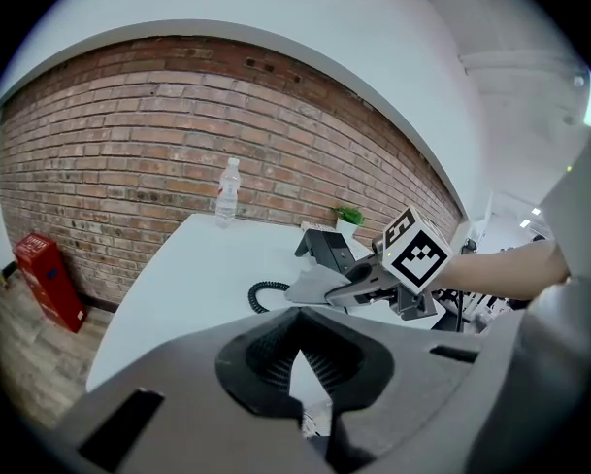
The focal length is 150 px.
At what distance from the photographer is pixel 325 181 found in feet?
2.14

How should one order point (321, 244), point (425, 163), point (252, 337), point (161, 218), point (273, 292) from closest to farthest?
point (252, 337)
point (273, 292)
point (321, 244)
point (161, 218)
point (425, 163)

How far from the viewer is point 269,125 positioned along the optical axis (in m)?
0.48

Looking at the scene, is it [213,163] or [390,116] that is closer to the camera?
[213,163]

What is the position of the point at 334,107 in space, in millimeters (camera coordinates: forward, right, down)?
(512, 170, -574)

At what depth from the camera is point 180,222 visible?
51.7 centimetres

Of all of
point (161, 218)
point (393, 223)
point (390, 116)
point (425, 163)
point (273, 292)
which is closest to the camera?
point (393, 223)

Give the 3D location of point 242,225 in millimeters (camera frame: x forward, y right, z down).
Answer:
(541, -204, -43)

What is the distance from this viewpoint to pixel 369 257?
24.6 cm

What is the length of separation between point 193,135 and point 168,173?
0.558ft

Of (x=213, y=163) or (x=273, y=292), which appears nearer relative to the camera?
(x=273, y=292)

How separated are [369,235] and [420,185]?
630mm

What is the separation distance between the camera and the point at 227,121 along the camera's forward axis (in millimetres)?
427

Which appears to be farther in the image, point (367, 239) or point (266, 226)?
point (367, 239)

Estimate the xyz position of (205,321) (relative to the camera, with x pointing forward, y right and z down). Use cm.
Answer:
(17.5, -12.9, 12.2)

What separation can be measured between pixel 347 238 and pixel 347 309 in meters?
0.49

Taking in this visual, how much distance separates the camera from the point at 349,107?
527mm

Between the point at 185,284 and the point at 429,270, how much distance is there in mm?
362

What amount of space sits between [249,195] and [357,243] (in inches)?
22.21

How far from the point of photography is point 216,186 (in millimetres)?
513

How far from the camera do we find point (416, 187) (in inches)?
35.39

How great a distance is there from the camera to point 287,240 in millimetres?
537

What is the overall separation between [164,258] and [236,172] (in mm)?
315
